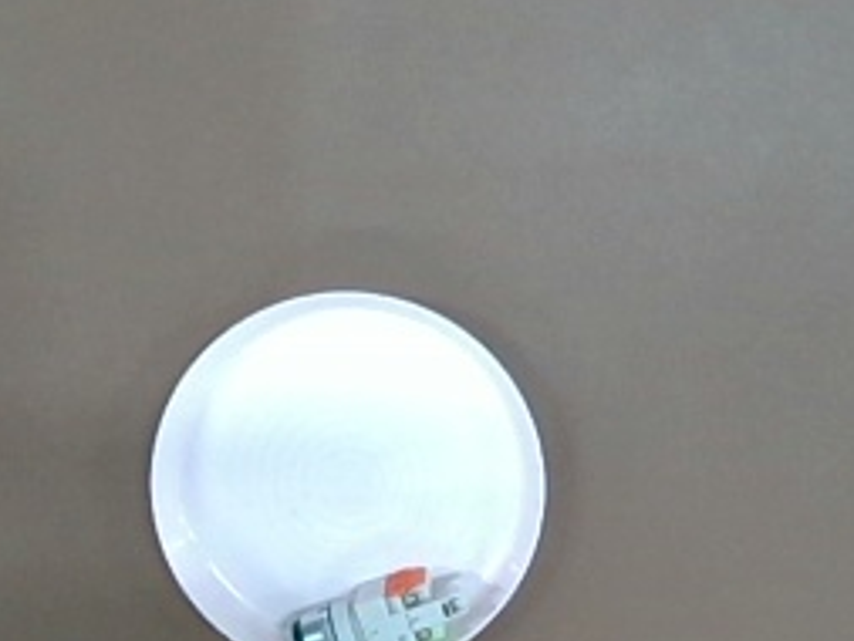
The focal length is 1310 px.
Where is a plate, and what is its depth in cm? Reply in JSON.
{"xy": [349, 443], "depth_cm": 62.5}
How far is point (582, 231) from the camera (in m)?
0.613
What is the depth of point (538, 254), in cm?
61.5
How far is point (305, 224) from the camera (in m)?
0.615
